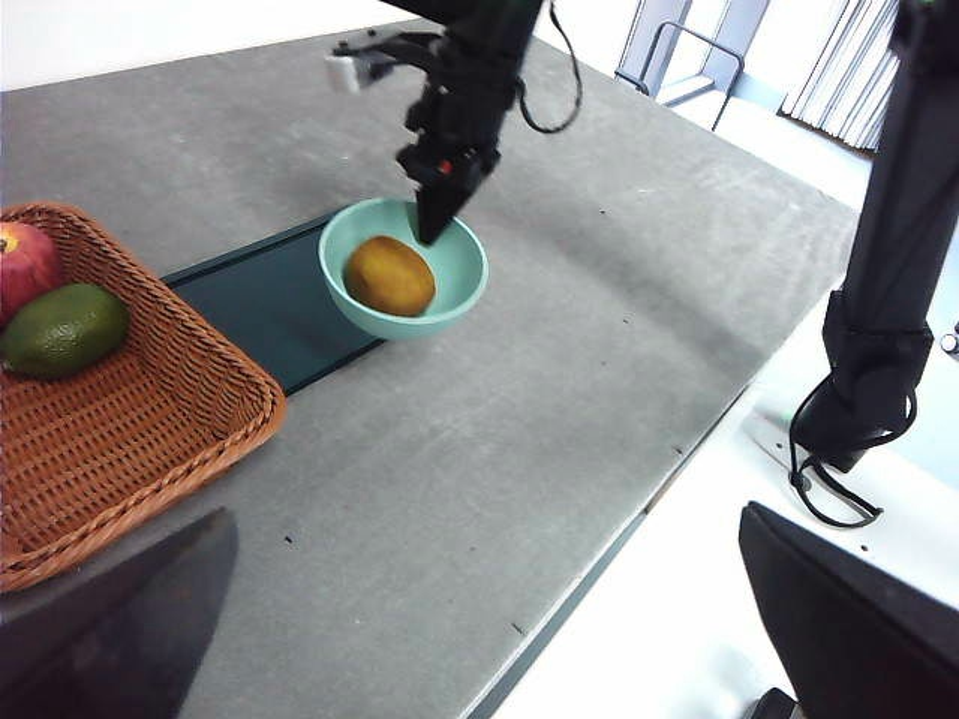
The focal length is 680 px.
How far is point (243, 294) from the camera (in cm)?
59.0
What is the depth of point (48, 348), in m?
0.449
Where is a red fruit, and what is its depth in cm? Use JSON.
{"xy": [32, 270], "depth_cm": 46.5}
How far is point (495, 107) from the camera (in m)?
0.487
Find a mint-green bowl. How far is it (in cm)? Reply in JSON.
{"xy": [454, 258], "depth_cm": 58.4}
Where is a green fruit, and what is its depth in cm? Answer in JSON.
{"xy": [75, 322], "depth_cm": 45.8}
